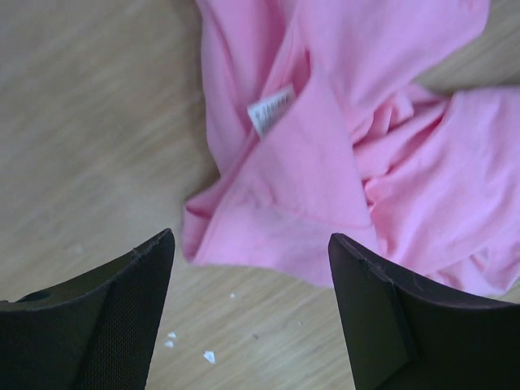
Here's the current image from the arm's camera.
find the forward offset of the pink cloth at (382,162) from the fingertips along the gripper's axis
Answer:
8.4 cm
Tell me whether the small white scrap at (208,355) is left or right of the end effector.
Answer:
Left
Compute the lateral displacement of the pink cloth from the center of the fingertips.
Answer:
9.2 cm right
